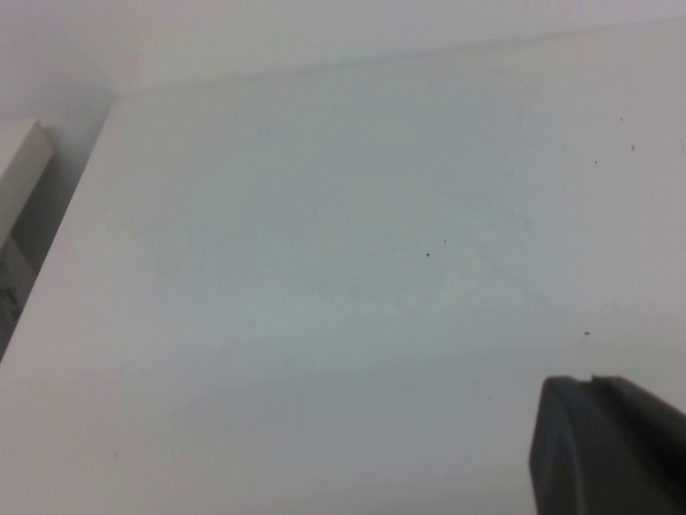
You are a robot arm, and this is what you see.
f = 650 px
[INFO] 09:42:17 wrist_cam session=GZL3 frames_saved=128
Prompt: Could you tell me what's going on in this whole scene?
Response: A broad, pale, mostly empty flat surface fills most of the view, with a few tiny dark specks scattered on it. Part of a black gripper shows at the lower right, and a pale, straight-edged shape sits at the left edge.

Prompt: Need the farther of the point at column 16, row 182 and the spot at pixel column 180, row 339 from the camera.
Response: point at column 16, row 182

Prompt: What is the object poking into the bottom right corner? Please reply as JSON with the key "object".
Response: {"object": "gripper finger"}

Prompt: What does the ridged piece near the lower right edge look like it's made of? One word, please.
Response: Plastic

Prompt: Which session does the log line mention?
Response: The log line mentions session GZL3.

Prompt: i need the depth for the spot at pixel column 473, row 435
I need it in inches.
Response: 11.6

